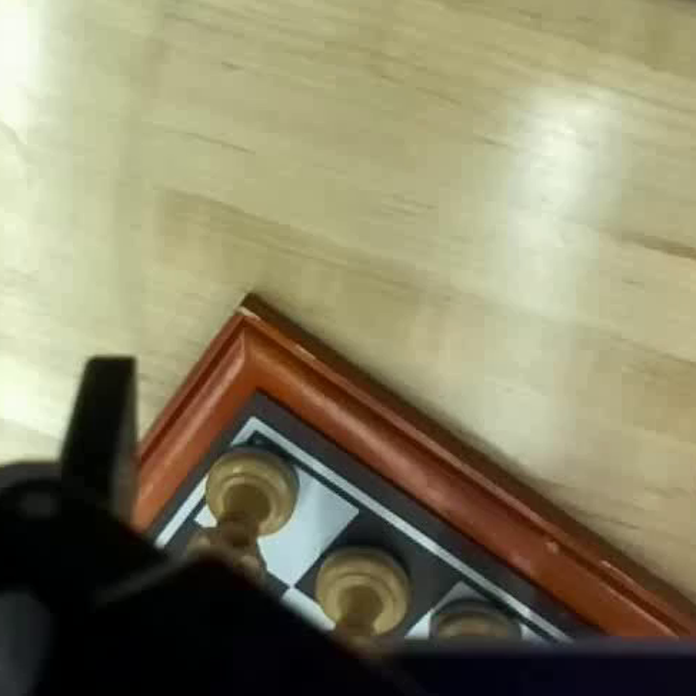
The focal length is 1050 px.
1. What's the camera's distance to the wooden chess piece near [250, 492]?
329 mm
